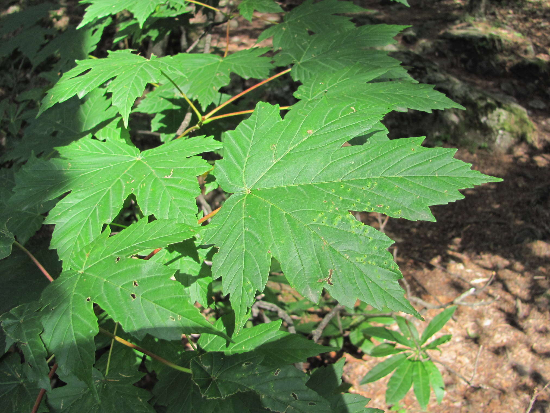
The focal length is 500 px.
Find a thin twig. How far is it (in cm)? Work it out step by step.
Location: (144, 351)
Edge pixels: (99, 329), (190, 372)
Span in the image = sqrt((190 - 99)^2 + (372 - 329)^2) = 101 px
True span: about 6.6 cm
Depth = focal length * true span / span in the image = 500 * 6.6 / 101 = 32.7 cm
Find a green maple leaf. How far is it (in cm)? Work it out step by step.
Location: (319, 202)
Edge pixels: (209, 233), (497, 178)
Span in the image = sqrt((497 - 209)^2 + (233 - 178)^2) = 293 px
True span: about 17.5 cm
Depth = focal length * true span / span in the image = 500 * 17.5 / 293 = 29.9 cm
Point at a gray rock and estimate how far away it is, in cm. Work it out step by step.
Location: (458, 124)
Edge pixels: (391, 54), (536, 137)
Span in the image = sqrt((536 - 391)^2 + (137 - 54)^2) = 167 px
True span: about 39.4 cm
Depth = focal length * true span / span in the image = 500 * 39.4 / 167 = 118.0 cm
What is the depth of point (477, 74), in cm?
138.7
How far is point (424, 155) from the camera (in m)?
0.30
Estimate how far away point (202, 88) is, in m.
0.42
